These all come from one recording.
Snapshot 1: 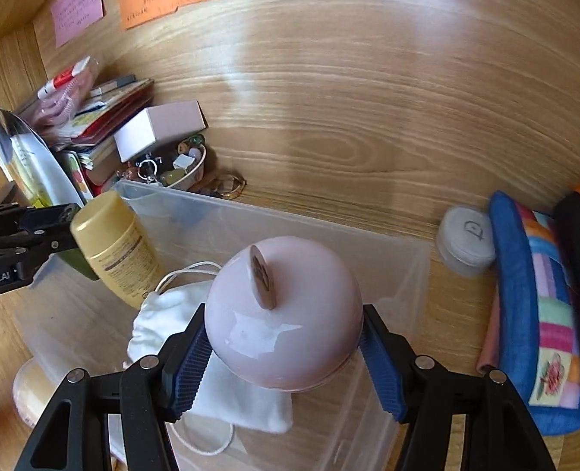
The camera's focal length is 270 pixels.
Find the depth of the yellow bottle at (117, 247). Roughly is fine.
Approximately 15 centimeters.
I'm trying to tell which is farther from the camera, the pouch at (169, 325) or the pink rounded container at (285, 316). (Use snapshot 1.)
The pouch.
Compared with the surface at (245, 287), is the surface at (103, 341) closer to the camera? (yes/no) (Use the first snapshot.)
No.
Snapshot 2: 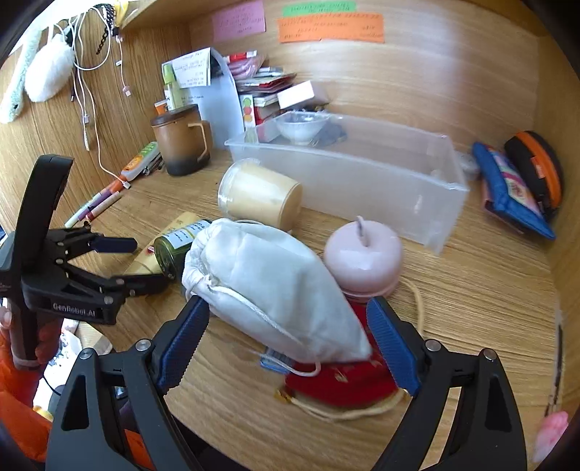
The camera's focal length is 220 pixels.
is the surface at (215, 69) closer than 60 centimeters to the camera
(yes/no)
Yes.
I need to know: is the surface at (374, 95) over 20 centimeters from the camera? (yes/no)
Yes.
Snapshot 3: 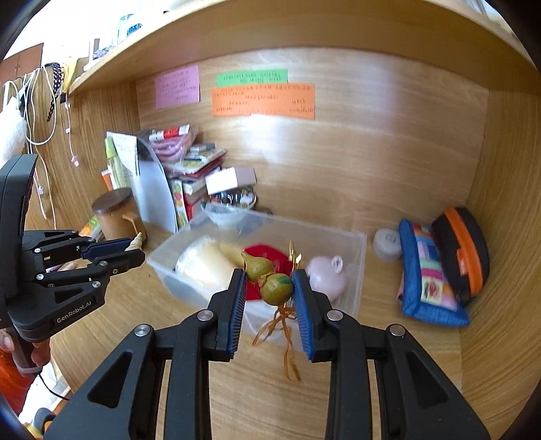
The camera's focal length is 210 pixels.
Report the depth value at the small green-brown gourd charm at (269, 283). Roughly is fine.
Approximately 11 centimeters.
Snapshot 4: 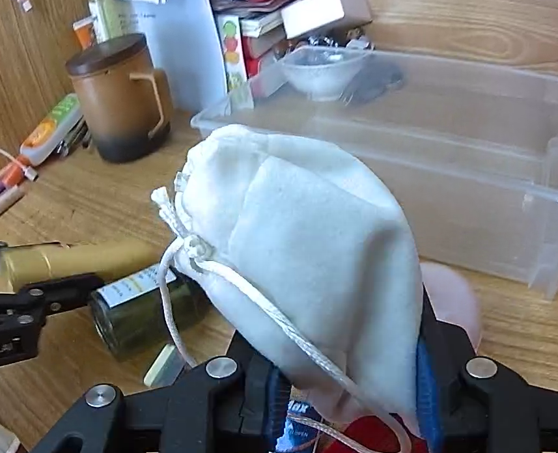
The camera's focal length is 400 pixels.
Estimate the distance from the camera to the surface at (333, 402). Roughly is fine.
Approximately 9 centimeters.
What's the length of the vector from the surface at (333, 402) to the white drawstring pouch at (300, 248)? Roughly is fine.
Approximately 4 centimeters.
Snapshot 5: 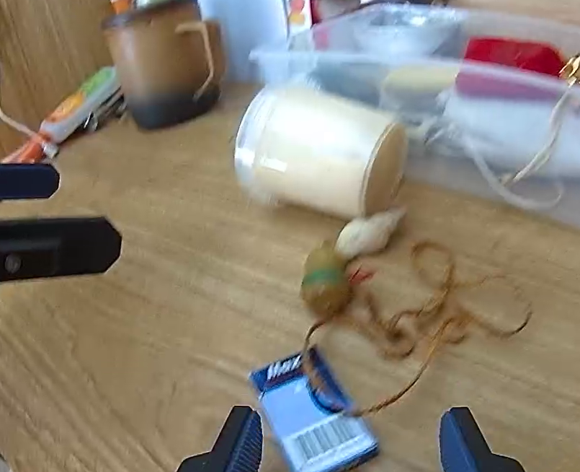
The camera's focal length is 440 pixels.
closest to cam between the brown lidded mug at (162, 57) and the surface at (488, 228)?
The surface at (488, 228).
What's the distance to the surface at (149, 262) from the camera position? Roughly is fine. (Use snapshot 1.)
Approximately 18 centimeters.
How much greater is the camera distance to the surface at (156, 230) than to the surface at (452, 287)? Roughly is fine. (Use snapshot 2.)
Approximately 9 centimeters.
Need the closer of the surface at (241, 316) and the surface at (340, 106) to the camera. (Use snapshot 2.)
The surface at (241, 316).
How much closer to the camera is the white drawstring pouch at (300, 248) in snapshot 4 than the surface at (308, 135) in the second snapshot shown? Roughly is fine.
26 centimeters.
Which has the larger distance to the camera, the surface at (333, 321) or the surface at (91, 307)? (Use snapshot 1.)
The surface at (91, 307).
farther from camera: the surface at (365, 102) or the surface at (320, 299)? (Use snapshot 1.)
The surface at (365, 102).
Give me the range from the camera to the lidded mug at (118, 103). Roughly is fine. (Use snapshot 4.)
Approximately 35 centimeters.
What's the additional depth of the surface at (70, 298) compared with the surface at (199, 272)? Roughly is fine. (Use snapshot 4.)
Approximately 12 centimeters.
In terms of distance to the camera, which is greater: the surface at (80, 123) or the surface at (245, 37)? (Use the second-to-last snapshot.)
The surface at (80, 123).
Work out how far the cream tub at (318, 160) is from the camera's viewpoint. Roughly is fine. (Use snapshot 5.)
Approximately 19 centimeters.
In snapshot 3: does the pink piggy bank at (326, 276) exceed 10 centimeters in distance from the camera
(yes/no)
Yes.
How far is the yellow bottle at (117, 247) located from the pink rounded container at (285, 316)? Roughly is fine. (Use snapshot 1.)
Approximately 13 centimeters.
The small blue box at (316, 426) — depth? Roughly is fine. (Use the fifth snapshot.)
Approximately 13 centimeters.
